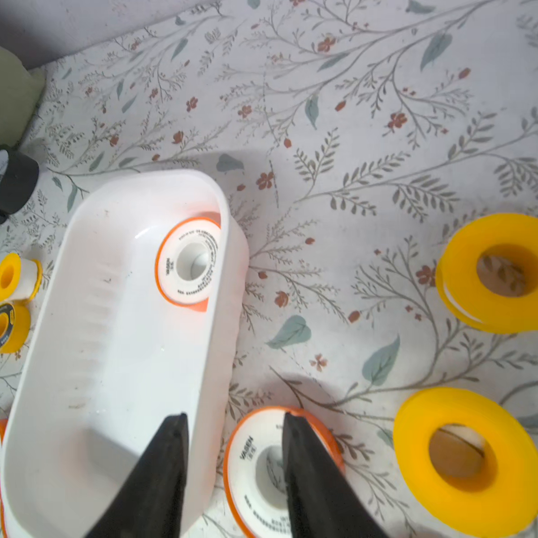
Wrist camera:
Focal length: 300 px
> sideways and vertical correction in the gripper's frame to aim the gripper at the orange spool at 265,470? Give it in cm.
Go 2.0 cm to the right and 11.5 cm down.
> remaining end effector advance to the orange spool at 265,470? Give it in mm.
59 mm.
